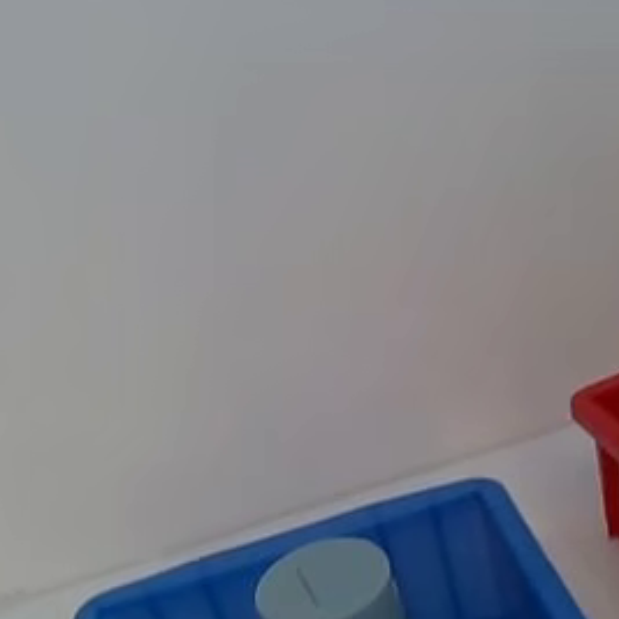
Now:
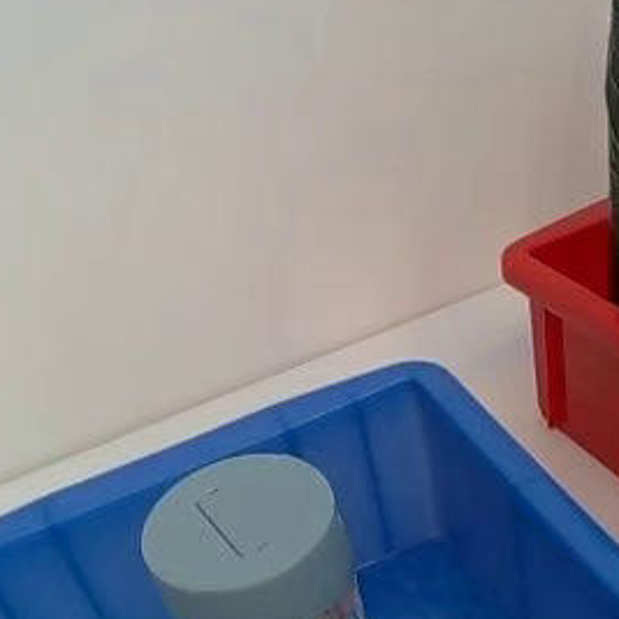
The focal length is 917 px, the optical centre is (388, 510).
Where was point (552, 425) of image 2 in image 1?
[613, 535]
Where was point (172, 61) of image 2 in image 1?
[331, 246]
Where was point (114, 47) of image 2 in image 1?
[290, 237]
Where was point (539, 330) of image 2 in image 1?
[600, 459]
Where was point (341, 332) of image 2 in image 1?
[456, 449]
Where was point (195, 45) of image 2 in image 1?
[349, 234]
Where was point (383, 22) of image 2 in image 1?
[497, 214]
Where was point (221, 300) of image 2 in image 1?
[359, 419]
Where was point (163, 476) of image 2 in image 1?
[284, 550]
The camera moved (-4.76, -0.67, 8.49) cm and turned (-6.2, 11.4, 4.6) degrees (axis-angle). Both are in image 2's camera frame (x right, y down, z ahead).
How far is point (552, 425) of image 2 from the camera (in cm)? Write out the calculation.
In image 1: (613, 535)
Lens distortion: small
With the camera's turn undone = (613, 535) rotated by (6.2, -11.4, -4.6) degrees = (424, 426)
Disparity in x = 424 - 552 = -128 px
Pixels from centre = 424 - 388 = 36 px
Depth = (focal length * move right - pixels from centre * move ahead) / disparity = (917 * (-4.76) - 36 * 8.49) / (-128) = (-4364.92 - 305.64) / (-128) = -4670.56 / (-128) = 36.5 cm
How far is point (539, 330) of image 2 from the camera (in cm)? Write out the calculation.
In image 1: (600, 459)
Lens distortion: small
With the camera's turn undone = (600, 459) rotated by (6.2, -11.4, -4.6) degrees = (407, 351)
Disparity in x = 407 - 539 = -132 px
Pixels from centre = 407 - 388 = 19 px
Depth = (focal length * move right - pixels from centre * move ahead) / disparity = (917 * (-4.76) - 19 * 8.49) / (-132) = (-4364.92 - 161.31) / (-132) = -4526.23 / (-132) = 34.3 cm
